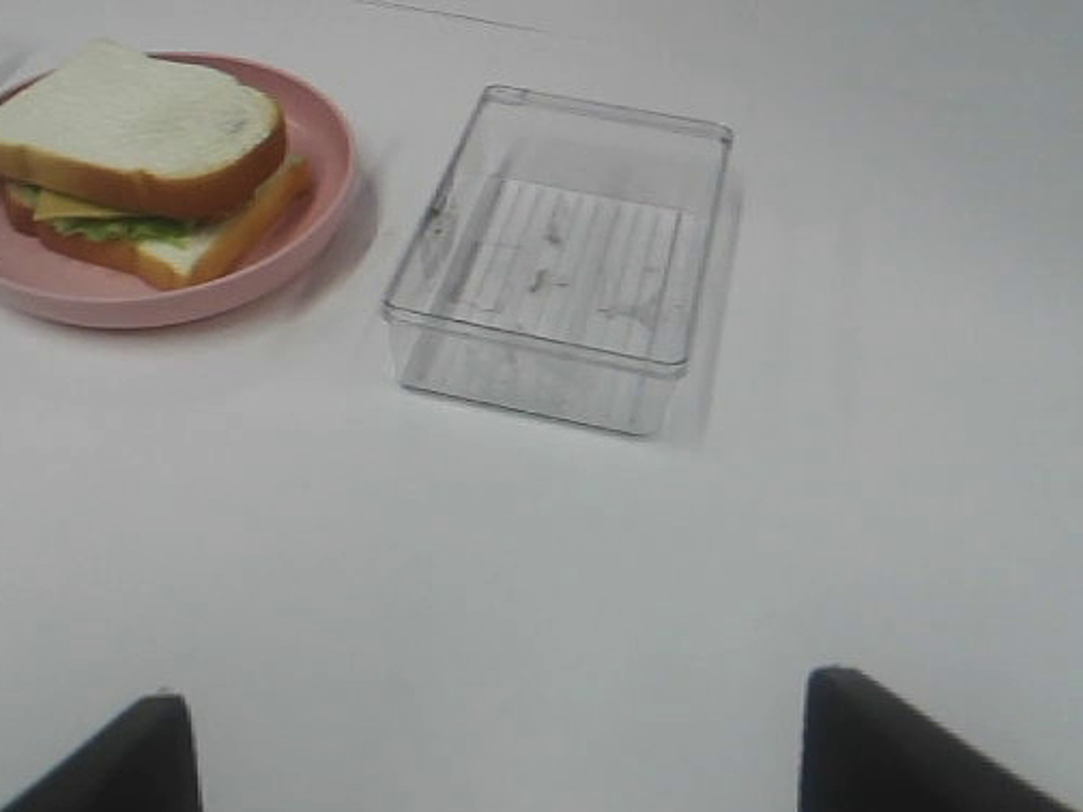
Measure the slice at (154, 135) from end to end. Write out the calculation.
Actual span ≈ 12.9 cm
Opposite edges: (12, 99), (276, 167)
Span in pixels = √((276 − 12)² + (167 − 99)²) = 273 px
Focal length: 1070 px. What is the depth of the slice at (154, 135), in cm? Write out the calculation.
Depth = focal length × actual span ÷ span in pixels = 1070 × 12.9 ÷ 273 = 50.6 cm
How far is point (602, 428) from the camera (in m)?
0.472
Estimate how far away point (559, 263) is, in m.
0.544
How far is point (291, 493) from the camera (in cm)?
44.2
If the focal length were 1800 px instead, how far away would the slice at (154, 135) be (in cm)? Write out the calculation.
Depth = focal length × actual span ÷ span in pixels = 1800 × 12.9 ÷ 273 = 85.1 cm
